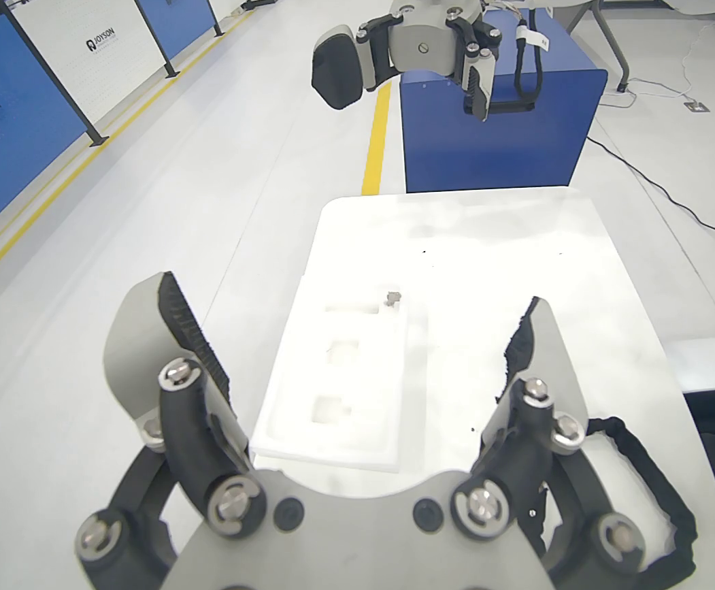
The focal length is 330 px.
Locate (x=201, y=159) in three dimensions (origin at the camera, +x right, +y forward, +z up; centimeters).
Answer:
(-111.0, 226.8, 95.9)

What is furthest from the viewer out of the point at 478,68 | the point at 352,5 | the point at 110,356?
the point at 352,5

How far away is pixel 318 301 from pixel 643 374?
0.512 m

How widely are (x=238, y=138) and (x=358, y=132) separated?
0.914 metres

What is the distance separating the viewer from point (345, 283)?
63.7 centimetres

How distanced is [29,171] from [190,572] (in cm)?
351.3

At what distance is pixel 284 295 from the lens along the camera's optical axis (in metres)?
1.432

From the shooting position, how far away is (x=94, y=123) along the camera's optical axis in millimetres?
2780

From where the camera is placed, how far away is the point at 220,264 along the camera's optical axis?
161.0cm

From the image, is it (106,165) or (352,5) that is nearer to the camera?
(106,165)

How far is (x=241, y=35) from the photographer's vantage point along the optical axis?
158.46 inches

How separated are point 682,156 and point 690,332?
3.760ft

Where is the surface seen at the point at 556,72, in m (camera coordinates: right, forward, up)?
(0.384, 0.587, 0.430)

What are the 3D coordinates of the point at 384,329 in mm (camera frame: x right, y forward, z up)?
(43, 529, -56)

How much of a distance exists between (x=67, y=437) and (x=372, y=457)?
1362 millimetres

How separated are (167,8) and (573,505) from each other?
5108 millimetres

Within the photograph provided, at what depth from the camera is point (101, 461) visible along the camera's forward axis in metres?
1.094

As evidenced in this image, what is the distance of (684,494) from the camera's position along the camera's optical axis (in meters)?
0.354

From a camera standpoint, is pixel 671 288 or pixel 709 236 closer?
pixel 671 288

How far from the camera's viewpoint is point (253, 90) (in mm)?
2847

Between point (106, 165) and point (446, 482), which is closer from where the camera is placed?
point (446, 482)

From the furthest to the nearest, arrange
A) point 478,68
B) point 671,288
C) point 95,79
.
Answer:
point 95,79, point 671,288, point 478,68

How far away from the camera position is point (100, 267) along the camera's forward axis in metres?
1.744
